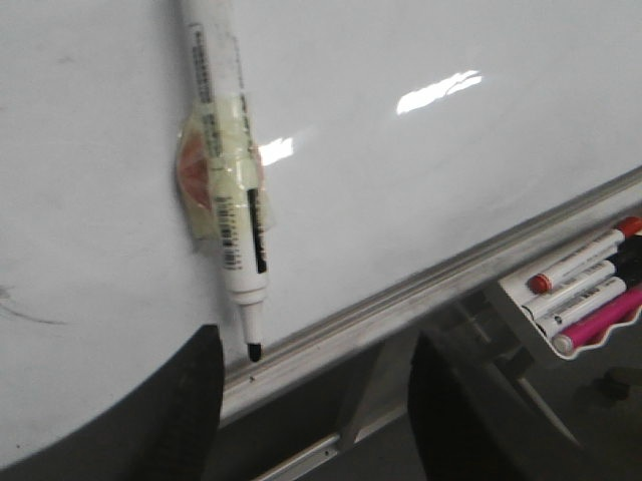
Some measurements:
Query: In this wrist-cam shot, is the marker located at 589,255 on the left or the right side of the fingers?
A. left
B. right
Result: B.
Query: How far does the arm still need to advance before the fingertips are even with the marker located at 589,255?
A. 14.2 centimeters
B. 127.1 centimeters
C. 29.5 centimeters
D. 61.2 centimeters
Result: C.
